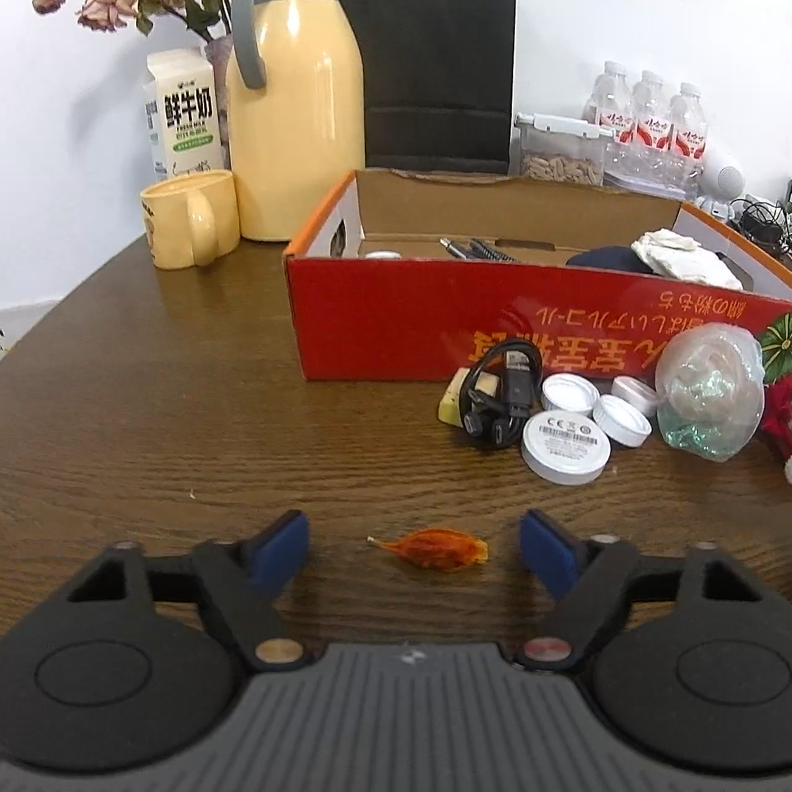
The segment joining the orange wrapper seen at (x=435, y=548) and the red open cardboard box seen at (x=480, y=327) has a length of 11.0 cm.
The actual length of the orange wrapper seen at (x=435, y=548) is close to 3.7 cm.
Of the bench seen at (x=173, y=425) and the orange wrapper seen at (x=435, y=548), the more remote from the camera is the bench.
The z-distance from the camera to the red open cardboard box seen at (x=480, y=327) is 21.6 cm.
